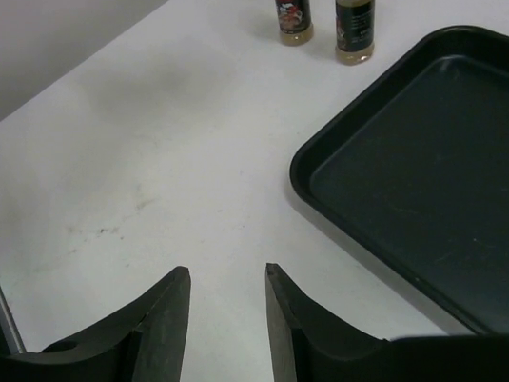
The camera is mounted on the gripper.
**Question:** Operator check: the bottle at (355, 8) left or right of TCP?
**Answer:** right

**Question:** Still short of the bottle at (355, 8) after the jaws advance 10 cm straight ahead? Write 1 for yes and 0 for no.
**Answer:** 1

